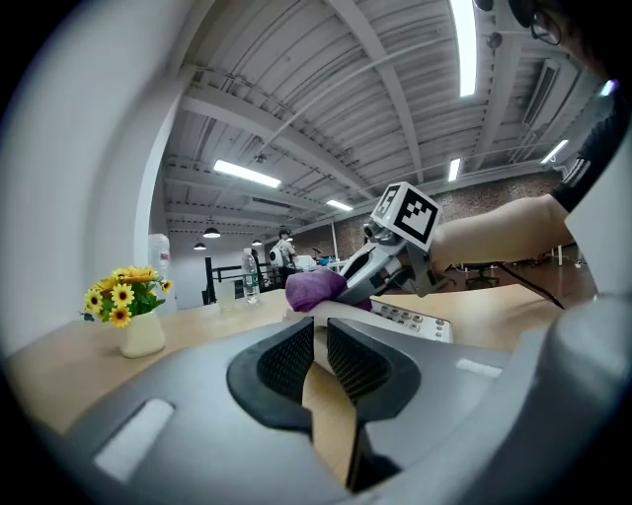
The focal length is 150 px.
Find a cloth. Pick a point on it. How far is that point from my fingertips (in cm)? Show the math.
Where the fingertips would meet: pixel (327, 318), depth ≈ 11.0 cm
Cloth: pixel (306, 288), depth ≈ 19.1 cm
Ahead = object depth - fingertip depth = 19.1 - 11.0 = 8.1 cm
Right of the fingertips ≈ -2.2 cm
Down from the fingertips ≈ -0.4 cm
Total distance = √(ahead² + right² + down²) = √(8.1² + (-2.2)² + (-0.4)²) = 8.4 cm
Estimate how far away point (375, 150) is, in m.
2.738
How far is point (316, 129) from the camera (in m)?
2.174
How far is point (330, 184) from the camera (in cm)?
398.0
